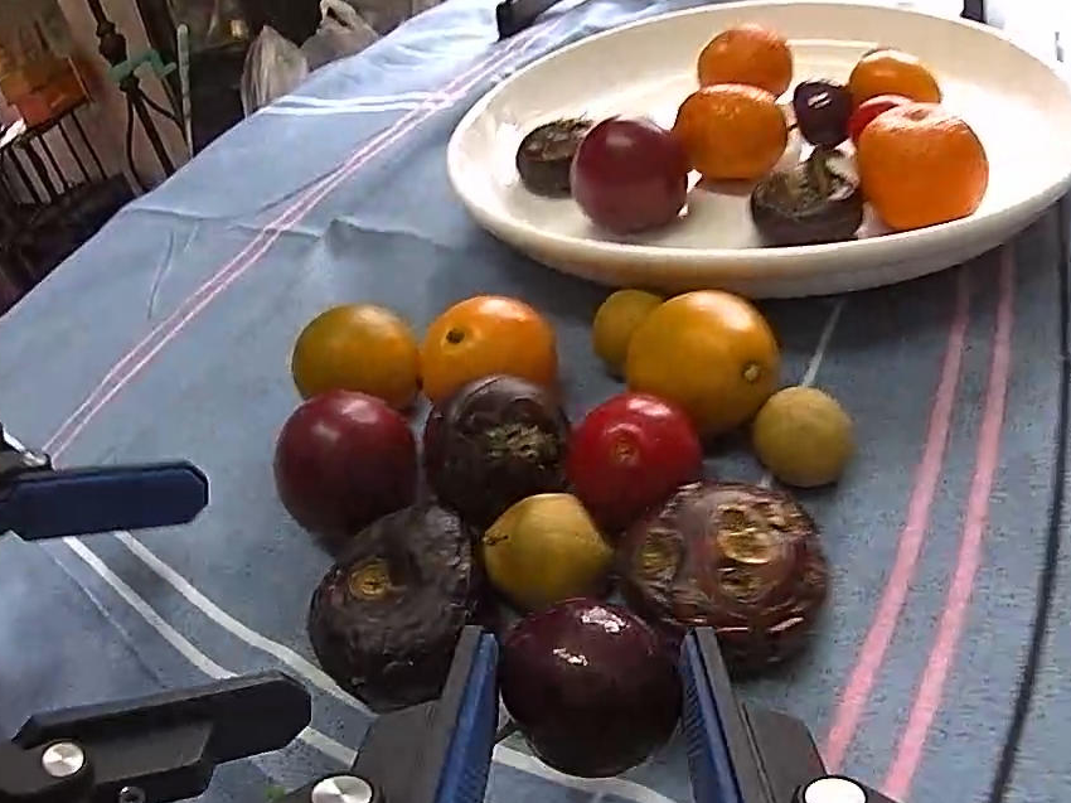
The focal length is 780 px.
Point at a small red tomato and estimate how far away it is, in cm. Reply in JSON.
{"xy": [638, 446], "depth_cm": 16.5}
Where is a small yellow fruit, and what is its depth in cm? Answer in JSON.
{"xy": [799, 430], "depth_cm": 17.2}
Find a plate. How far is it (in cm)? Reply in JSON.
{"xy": [1030, 117], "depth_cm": 25.4}
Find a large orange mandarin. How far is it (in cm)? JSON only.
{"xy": [925, 168], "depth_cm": 20.9}
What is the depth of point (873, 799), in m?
0.08
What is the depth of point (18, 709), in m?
0.17
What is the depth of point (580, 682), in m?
0.11
